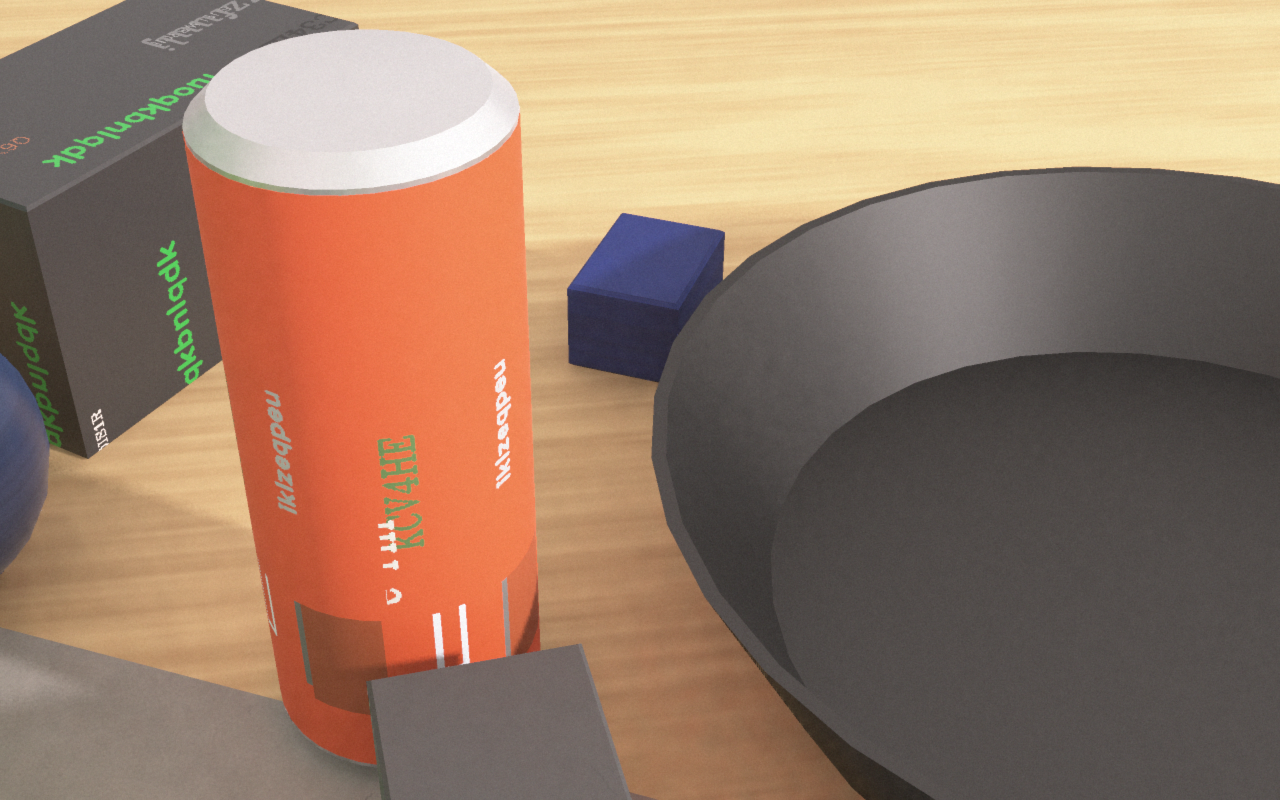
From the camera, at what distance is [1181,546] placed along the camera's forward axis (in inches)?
14.27

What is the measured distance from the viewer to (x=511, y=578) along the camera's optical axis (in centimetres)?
29.6

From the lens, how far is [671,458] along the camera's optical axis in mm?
323

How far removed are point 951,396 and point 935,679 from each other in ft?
0.33

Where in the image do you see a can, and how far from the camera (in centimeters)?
(373, 357), 25.1 centimeters

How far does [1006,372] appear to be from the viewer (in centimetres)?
41.7

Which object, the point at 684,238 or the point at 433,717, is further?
the point at 684,238

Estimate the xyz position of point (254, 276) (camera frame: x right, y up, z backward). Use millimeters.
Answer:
(-60, 19, -247)

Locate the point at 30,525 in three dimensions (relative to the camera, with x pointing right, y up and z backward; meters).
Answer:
(-0.128, -0.026, -0.337)

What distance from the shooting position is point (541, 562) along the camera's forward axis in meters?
0.36

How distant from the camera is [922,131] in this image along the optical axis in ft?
1.77

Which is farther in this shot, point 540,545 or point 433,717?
point 540,545

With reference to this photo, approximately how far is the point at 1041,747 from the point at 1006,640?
0.03m

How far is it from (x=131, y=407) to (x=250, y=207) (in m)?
0.18

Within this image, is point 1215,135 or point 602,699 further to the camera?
point 1215,135

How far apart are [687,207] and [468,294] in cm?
25.0

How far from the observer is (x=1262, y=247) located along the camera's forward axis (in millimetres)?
416

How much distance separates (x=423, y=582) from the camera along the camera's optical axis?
0.922 feet
